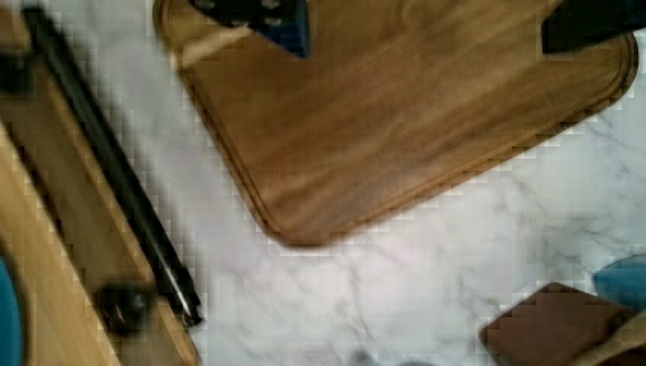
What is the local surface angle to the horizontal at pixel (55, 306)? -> About 1°.
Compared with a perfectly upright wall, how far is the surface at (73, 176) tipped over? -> About 0°.
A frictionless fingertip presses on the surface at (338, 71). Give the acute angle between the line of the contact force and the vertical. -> About 2°.
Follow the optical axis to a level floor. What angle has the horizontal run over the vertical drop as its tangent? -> About 4°.
